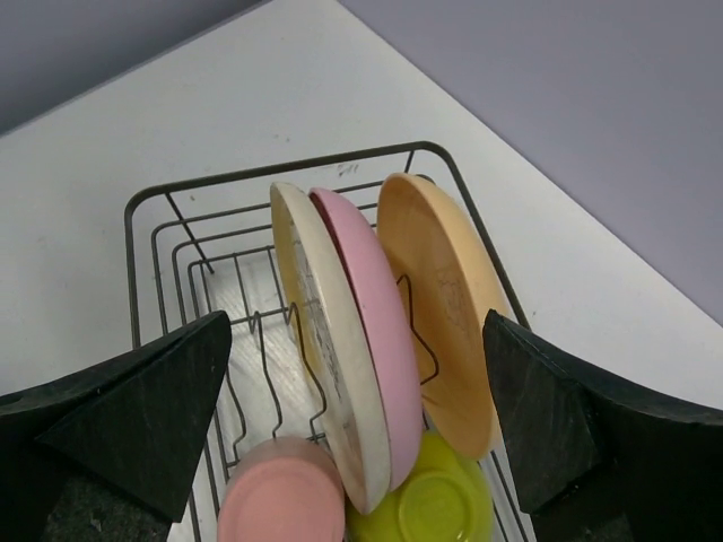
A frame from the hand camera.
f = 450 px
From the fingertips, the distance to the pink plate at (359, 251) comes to 7.7 centimeters.
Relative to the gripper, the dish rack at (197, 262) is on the left.
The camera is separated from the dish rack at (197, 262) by 40.0 centimeters.
